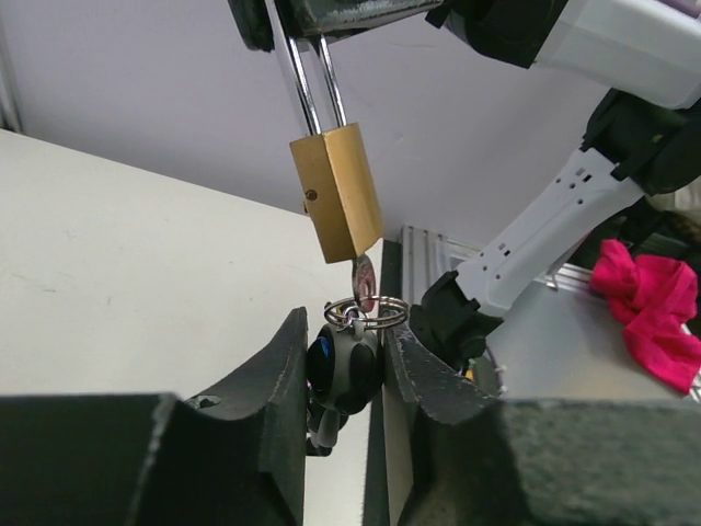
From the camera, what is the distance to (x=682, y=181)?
367mm

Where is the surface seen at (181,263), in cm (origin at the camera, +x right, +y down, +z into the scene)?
(-24.1, -0.9, 60.1)

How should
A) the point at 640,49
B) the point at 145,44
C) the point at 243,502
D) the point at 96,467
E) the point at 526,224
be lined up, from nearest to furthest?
the point at 96,467 < the point at 243,502 < the point at 640,49 < the point at 526,224 < the point at 145,44

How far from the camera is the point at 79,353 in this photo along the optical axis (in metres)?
0.47

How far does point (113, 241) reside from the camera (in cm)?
59.3

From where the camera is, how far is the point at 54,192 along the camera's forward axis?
2.061 ft

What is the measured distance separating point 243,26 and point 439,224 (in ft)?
2.48

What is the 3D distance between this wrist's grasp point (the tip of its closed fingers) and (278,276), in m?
0.50

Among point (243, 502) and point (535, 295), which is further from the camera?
point (535, 295)

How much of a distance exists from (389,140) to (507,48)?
0.48 metres

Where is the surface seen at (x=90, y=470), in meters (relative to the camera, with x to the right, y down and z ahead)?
(-0.019, 0.014, 0.031)

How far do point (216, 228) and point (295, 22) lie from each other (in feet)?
2.04

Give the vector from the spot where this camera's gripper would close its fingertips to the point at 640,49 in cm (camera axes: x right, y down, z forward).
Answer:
(19.3, -16.3, 13.3)

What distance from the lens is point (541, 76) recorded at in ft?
2.05

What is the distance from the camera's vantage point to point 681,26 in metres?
0.28

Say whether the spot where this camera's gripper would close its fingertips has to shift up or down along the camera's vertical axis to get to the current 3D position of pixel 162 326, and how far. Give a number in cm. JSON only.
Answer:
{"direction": "down", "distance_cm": 5.1}

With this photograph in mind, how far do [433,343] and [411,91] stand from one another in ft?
1.27

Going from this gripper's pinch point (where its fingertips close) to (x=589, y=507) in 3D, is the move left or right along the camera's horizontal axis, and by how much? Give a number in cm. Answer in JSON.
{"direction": "right", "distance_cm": 1.8}

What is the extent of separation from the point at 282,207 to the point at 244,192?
0.07 meters

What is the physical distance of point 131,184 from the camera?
2.257ft

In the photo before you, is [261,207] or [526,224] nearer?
[526,224]

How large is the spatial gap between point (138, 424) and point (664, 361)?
87.5cm

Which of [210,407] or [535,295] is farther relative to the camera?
[535,295]

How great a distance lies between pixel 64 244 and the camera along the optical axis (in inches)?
22.25

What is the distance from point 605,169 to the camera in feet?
1.27

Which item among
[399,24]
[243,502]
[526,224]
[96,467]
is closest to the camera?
[96,467]

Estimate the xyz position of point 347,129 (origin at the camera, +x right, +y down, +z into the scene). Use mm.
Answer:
(-1, -30, 93)
